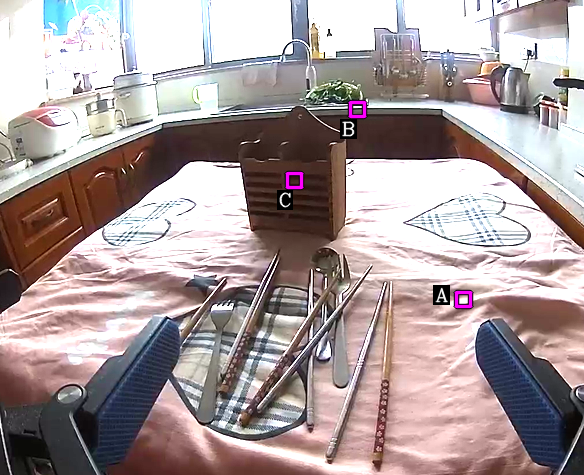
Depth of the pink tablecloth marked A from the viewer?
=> Approximately 13.5in
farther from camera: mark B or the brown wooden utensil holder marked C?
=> Mark B
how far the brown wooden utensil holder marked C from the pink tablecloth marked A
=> Approximately 11.0in
